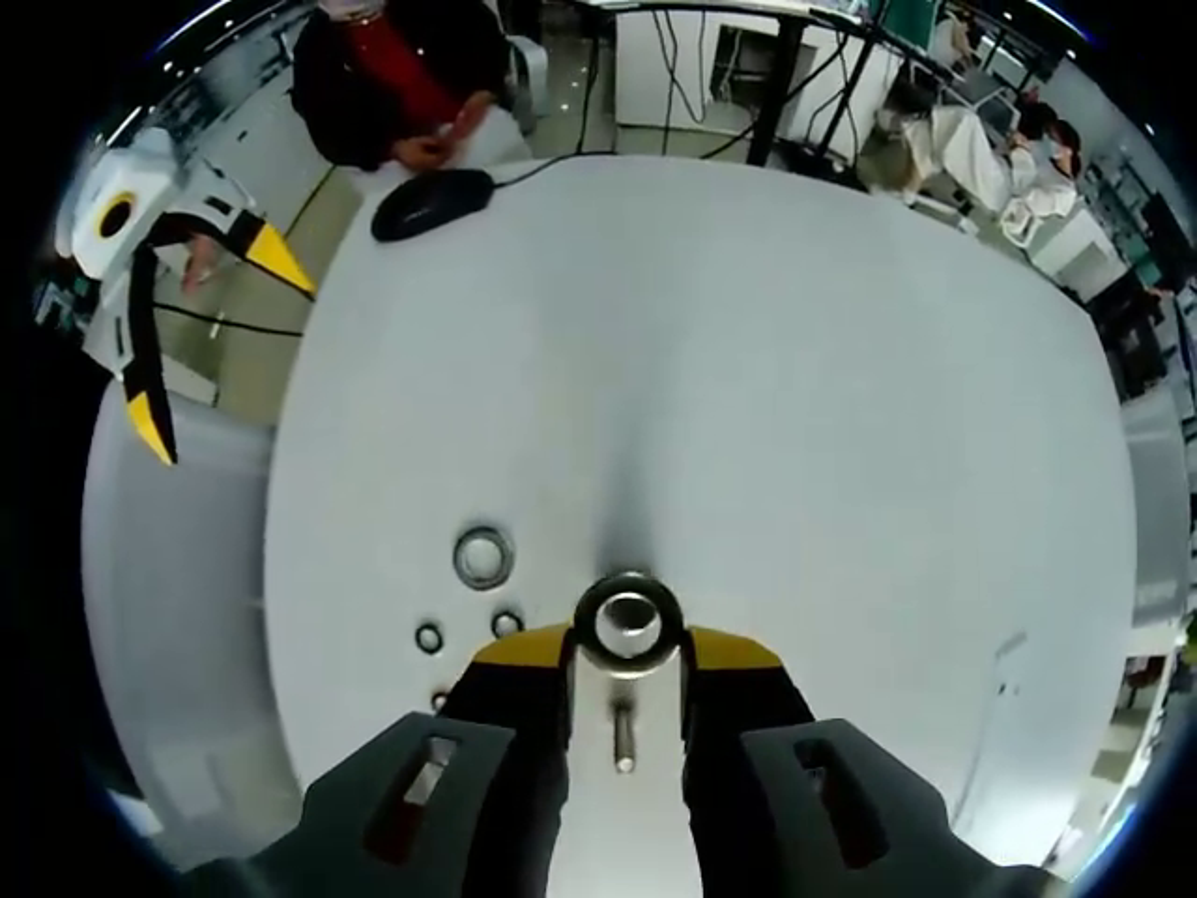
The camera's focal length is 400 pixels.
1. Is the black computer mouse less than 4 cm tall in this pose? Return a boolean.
true
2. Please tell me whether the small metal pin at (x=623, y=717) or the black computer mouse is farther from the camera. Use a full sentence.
Ranking the small metal pin at (x=623, y=717) and the black computer mouse by depth, the farther comes out as the black computer mouse.
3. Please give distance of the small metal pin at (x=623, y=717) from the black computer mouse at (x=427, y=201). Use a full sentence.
Going straight from the small metal pin at (x=623, y=717) to the black computer mouse at (x=427, y=201) covers 37.2 cm.
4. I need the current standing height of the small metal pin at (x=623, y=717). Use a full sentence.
The small metal pin at (x=623, y=717) rises 6.0 cm from the tabletop.
